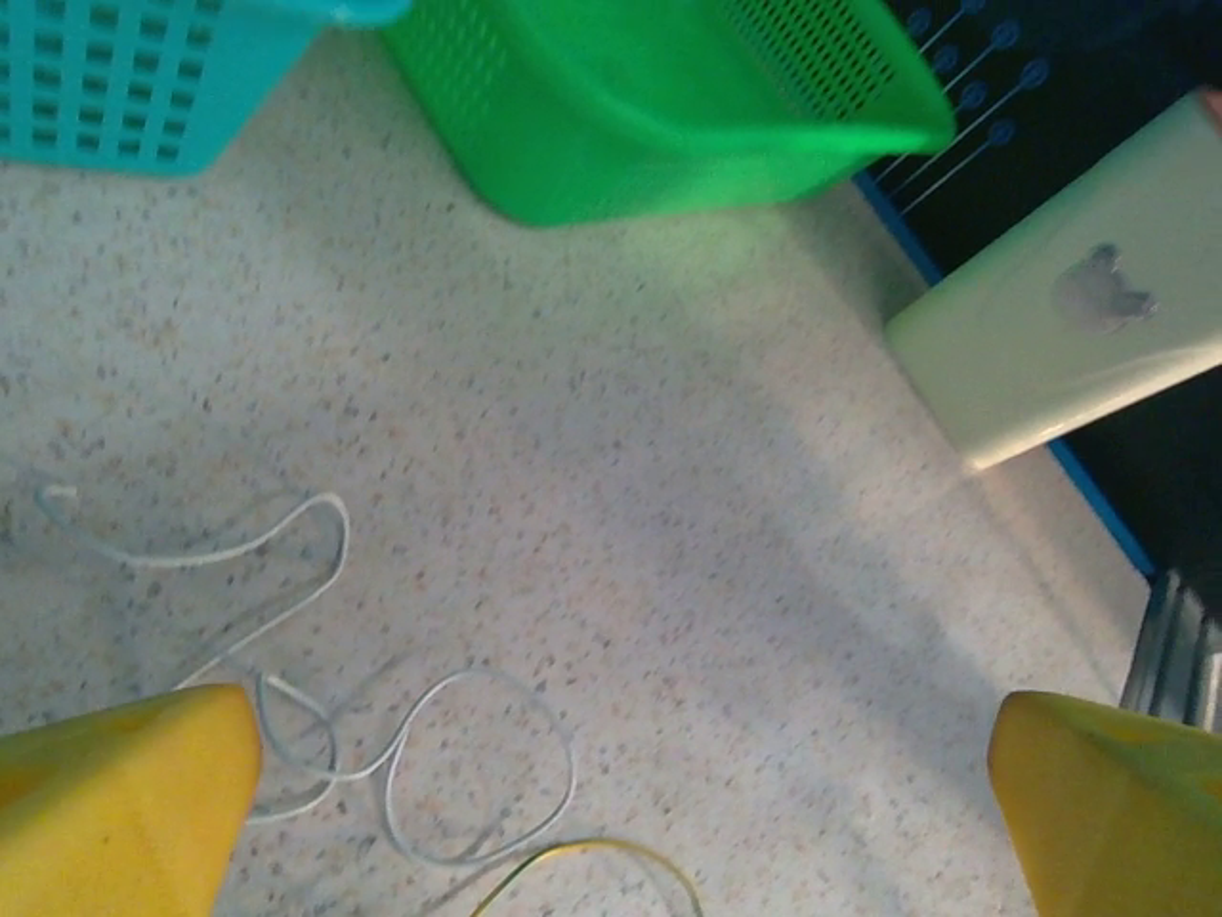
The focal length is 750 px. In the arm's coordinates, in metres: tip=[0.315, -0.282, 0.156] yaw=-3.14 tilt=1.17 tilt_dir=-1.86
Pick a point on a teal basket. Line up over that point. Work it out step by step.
Teal basket: pixel (117, 85)
Going straight down, the gripper lands at: (317, 845)
Gap right in the image ≈ -0.109 m
Gap up in the image ≈ 0.172 m
Image right, in the arm's axes = (cos(yaw), sin(yaw)) = (cos(-3.14), sin(-3.14)) = (-1.000, -0.002)
Image up, in the arm's axes = (-sin(yaw), cos(yaw)) = (0.002, -1.000)
Move = gap right × image right + gap up × image up = -0.109 × (-1.000, -0.002) + 0.172 × (0.002, -1.000) = (0.109, -0.172) m
New position = tip + move = (0.315, -0.282) + (0.109, -0.172) = (0.424, -0.454) m
Length of the move = √(0.109² + (-0.172)²) = 0.204 m
Lined up to begin with (within 0.02 m)? 0.204 ≥ 0.02, so no
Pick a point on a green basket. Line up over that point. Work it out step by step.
Green basket: pixel (579, 109)
Going straight down, the gripper lands at: (317, 845)
Gap right in the image ≈ 0.013 m
Gap up in the image ≈ 0.219 m
Image right, in the arm's axes = (cos(yaw), sin(yaw)) = (cos(-3.14), sin(-3.14)) = (-1.000, -0.002)
Image up, in the arm's axes = (-sin(yaw), cos(yaw)) = (0.002, -1.000)
Move = gap right × image right + gap up × image up = 0.013 × (-1.000, -0.002) + 0.219 × (0.002, -1.000) = (-0.013, -0.219) m
New position = tip + move = (0.315, -0.282) + (-0.013, -0.219) = (0.302, -0.501) m
Length of the move = √((-0.013)² + (-0.219)²) = 0.219 m
Lined up to begin with (within 0.02 m)? 0.219 ≥ 0.02, so no
